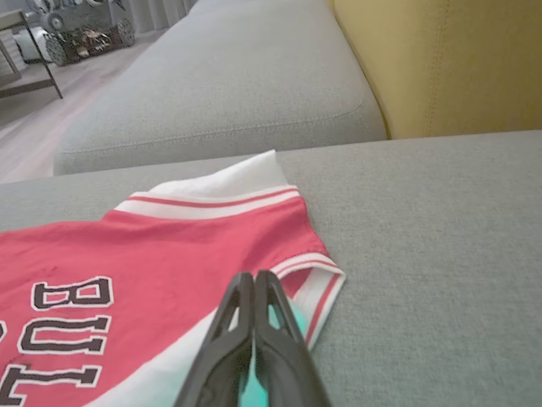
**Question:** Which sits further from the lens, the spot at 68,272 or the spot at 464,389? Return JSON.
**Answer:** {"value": "spot at 68,272"}

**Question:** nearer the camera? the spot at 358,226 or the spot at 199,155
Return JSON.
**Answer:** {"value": "spot at 358,226"}

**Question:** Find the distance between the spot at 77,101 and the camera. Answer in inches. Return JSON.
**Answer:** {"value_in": 81.9}

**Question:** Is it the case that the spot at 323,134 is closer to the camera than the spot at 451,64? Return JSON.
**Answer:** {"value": false}

